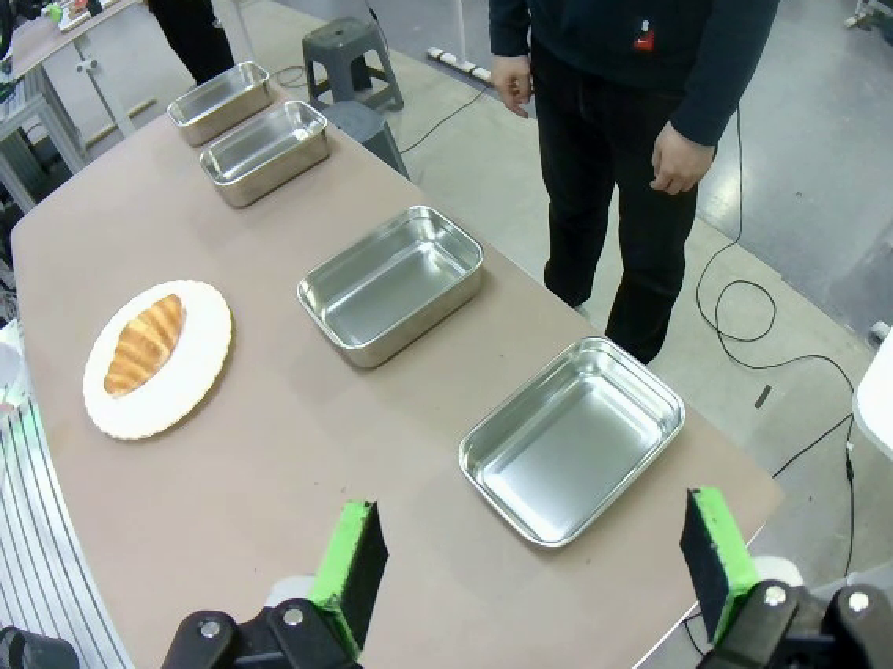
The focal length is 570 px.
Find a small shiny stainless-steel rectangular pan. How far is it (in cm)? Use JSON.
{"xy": [374, 296], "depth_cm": 63.6}
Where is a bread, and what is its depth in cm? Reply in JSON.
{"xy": [148, 341], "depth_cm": 57.8}
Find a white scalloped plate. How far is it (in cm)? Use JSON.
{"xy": [142, 413], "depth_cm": 55.6}
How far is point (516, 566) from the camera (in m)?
0.472
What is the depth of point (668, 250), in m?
1.122
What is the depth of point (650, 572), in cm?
46.1
